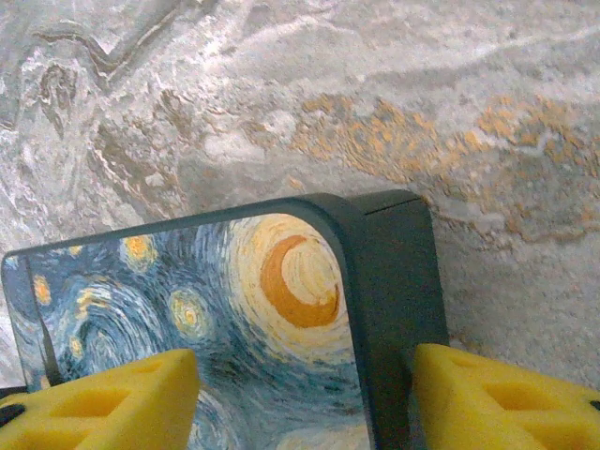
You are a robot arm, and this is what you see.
Using depth, how far is point (531, 64) from point (168, 299) in millimetres? Number only.
130

Who's farther from the camera here, point (96, 90) or point (474, 23)?
point (96, 90)

Need the closer of point (277, 347) and point (379, 154) to the camera.
point (277, 347)

which is deeper point (119, 106) or point (531, 64)
point (119, 106)

Give an estimate of the distance between point (379, 154) and point (277, 347). (in millimetres) Number only.
87

